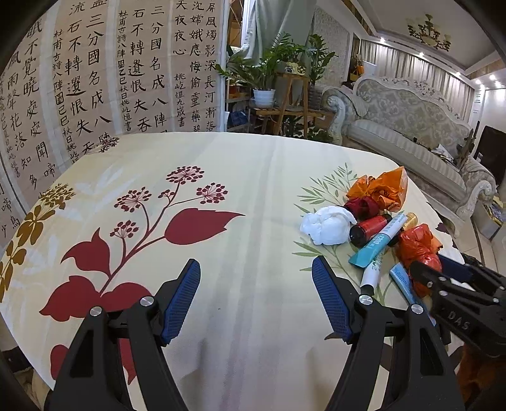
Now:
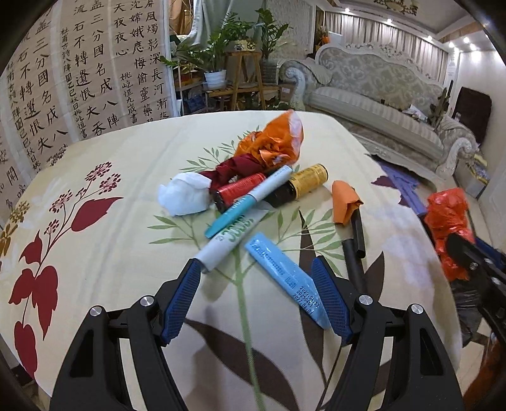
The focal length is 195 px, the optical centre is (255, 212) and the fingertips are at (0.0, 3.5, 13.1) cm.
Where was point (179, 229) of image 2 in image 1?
[326, 258]
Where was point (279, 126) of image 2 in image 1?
[393, 178]
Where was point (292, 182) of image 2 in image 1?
[404, 225]
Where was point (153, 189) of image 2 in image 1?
[280, 212]
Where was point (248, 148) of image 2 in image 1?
[365, 190]
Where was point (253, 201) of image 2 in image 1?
[388, 239]
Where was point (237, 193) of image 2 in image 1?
[372, 231]
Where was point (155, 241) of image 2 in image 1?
[305, 268]
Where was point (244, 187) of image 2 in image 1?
[375, 225]
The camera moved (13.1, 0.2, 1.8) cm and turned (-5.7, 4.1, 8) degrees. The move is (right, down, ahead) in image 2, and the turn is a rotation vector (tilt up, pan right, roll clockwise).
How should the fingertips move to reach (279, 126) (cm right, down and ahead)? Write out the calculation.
Match in image 1: (393, 178)
Lens distortion: too large to triangulate
Depth by eye ≈ 18.7 cm
Right of the camera ≈ 2.5 cm
Down from the camera ≈ -9.0 cm
From the fingertips = (right, down, depth) - fingertips = (2.5, -9.0, 18.7) - (0.0, 3.5, 13.1) = (2.5, -12.5, 5.6) cm
Is that point where the fingertips would close? no
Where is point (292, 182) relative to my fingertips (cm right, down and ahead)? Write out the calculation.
Match in image 1: (404, 225)
Lens distortion: too large to triangulate
Depth by eye ≈ 18.0 cm
Right of the camera = (x - centre x) · depth / focal length = (292 - 255) · 18.0 / 195 = 3.4 cm
Down from the camera = (y - centre y) · depth / focal length = (182 - 212) · 18.0 / 195 = -2.8 cm
From the fingertips = (right, down, depth) - fingertips = (3.4, -2.8, 18.0) - (0.0, 3.5, 13.1) = (3.4, -6.3, 4.9) cm
Is that point where the fingertips would close? no
